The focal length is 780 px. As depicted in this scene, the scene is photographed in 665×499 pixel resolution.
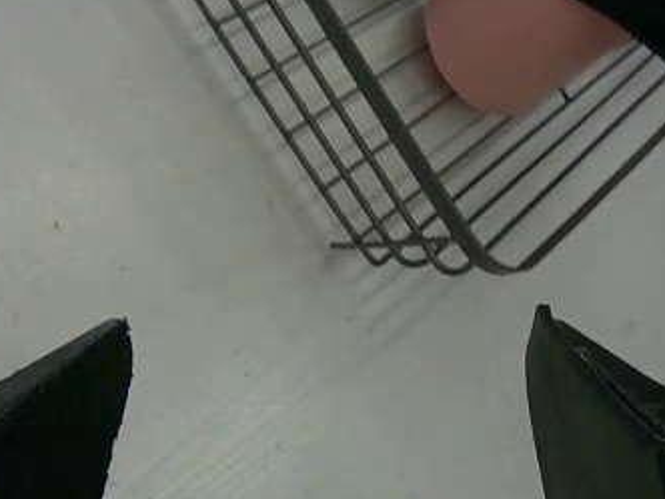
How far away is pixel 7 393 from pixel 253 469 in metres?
0.25

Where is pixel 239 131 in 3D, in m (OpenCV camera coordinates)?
(-0.045, -0.057, 0.380)

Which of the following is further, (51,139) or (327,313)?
(327,313)

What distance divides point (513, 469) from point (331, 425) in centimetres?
11.9

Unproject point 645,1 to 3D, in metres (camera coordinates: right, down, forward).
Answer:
(0.130, -0.103, 0.315)

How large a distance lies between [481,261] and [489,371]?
150mm

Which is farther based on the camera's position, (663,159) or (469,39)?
(663,159)

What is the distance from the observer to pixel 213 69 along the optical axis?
0.38 metres

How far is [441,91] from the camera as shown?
1.488 feet

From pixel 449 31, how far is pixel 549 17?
0.196 ft

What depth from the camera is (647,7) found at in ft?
1.03

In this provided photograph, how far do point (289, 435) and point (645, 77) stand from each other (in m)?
0.39

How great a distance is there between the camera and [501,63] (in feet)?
1.29

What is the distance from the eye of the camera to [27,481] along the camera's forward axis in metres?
0.10

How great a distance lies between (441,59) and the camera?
417 mm

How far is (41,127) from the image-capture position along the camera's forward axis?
331 millimetres

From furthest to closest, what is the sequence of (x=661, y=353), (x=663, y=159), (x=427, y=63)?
(x=663, y=159), (x=661, y=353), (x=427, y=63)

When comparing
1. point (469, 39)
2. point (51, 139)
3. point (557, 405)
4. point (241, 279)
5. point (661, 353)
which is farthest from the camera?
point (661, 353)

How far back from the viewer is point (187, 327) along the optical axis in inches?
13.63

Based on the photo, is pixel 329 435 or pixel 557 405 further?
pixel 329 435

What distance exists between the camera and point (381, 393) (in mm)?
392

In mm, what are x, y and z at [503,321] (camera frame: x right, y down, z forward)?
(98, 41, 444)

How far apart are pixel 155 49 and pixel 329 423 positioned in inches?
7.64
